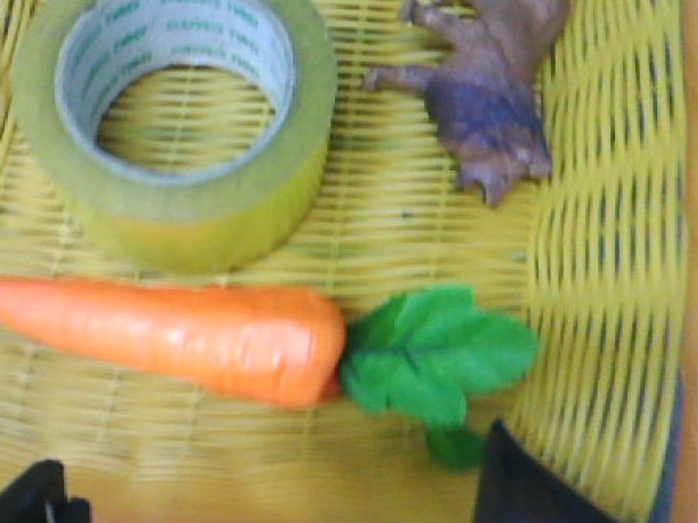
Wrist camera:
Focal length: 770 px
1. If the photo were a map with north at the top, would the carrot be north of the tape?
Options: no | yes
no
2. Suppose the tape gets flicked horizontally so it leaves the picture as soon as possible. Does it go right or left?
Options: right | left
left
